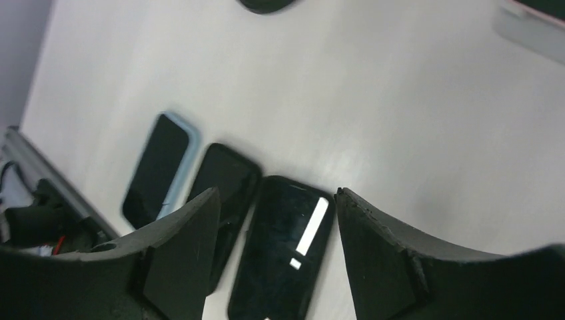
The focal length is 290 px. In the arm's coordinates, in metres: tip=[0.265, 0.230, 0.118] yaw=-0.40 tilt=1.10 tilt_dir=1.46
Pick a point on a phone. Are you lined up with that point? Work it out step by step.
Phone: at (295, 208)
Going straight down, the gripper lands at: (340, 195)
Error right in the image ≈ -0.038 m
Error up in the image ≈ -0.010 m
Image right, in the arm's axes = (cos(yaw), sin(yaw)) = (cos(-0.40), sin(-0.40)) = (0.921, -0.389)
Image up, in the arm's axes = (-sin(yaw), cos(yaw)) = (0.389, 0.921)
Move = error right × image right + error up × image up = -0.038 × (0.921, -0.389) + (-0.010) × (0.389, 0.921) = (-0.039, 0.006) m
Goal = tip + move = (0.265, 0.230) + (-0.039, 0.006) = (0.226, 0.236) m
Distance to move = √((-0.039)² + 0.006²) = 0.039 m
Lined up (within 0.02 m)? 0.039 ≥ 0.02, so no
